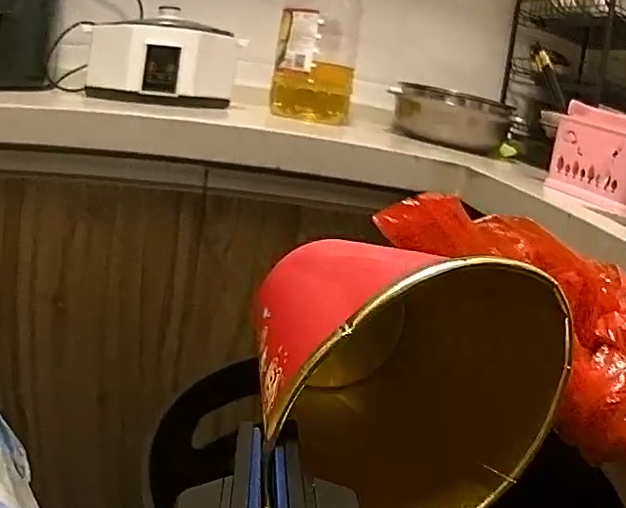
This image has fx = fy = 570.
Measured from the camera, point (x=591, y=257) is 46.6 cm away.
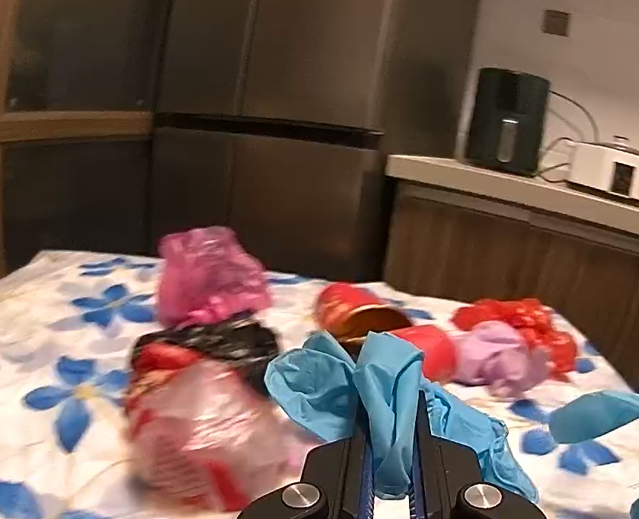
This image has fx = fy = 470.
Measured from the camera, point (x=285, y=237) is 111.5 cm away.
